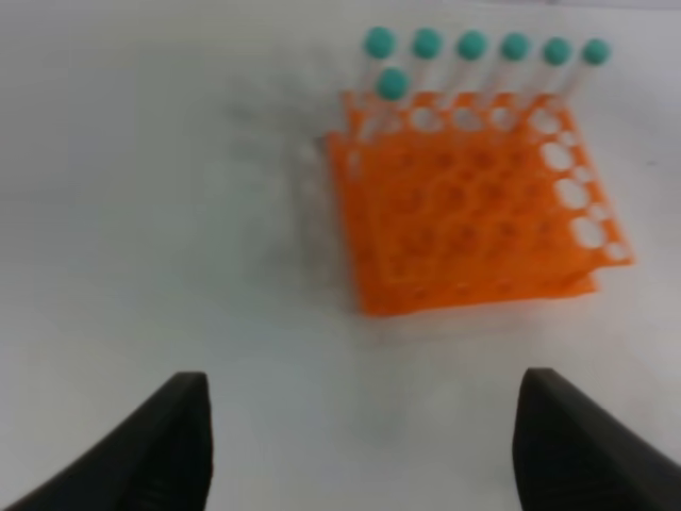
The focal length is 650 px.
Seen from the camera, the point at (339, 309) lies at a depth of 46.9 centimetres.
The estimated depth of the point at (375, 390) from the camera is 44.3 centimetres.
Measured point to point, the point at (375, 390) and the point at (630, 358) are 20.6 centimetres apart.
